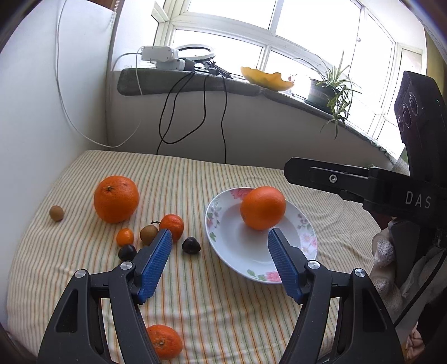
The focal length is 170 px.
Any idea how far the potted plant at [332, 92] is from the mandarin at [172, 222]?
About 62.3cm, straight-line.
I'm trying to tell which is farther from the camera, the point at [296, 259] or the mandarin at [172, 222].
That would be the mandarin at [172, 222].
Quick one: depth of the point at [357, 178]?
About 6.9cm from the camera.
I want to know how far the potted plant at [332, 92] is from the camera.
Its depth is about 43.6cm.
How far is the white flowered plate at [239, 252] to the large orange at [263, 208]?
~6.9cm
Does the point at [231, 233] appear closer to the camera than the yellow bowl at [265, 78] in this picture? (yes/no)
Yes.
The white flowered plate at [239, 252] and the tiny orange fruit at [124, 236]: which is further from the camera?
That would be the white flowered plate.
